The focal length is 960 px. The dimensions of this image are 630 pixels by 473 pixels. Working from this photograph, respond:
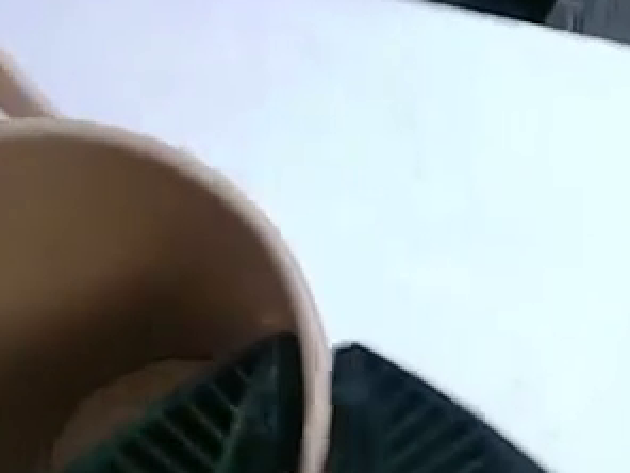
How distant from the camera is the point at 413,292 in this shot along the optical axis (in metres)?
0.356

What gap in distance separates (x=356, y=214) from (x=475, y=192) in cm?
5.0

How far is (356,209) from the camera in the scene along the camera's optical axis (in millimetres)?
374

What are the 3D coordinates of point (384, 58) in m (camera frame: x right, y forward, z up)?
(0.030, 0.413, 0.077)

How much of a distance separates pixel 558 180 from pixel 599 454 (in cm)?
11.5

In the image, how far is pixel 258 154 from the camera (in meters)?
0.384

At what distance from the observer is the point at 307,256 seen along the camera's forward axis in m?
0.362

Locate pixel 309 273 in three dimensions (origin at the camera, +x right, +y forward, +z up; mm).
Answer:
(-2, 358, -14)

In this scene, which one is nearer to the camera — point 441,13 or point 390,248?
point 390,248

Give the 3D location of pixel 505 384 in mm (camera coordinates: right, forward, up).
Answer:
(68, 340, -53)

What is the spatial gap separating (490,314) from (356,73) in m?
0.122

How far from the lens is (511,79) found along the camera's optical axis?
0.411 m

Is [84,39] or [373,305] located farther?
[84,39]

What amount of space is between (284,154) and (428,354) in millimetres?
101

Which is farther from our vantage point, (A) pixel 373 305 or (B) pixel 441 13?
(B) pixel 441 13

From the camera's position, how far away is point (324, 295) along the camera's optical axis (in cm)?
35.5

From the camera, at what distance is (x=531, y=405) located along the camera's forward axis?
0.337 meters

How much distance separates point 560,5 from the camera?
1.428m

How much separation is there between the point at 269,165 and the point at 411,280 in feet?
0.243

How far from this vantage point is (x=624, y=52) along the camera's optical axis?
42.4 centimetres

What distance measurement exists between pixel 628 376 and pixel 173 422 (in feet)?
0.878
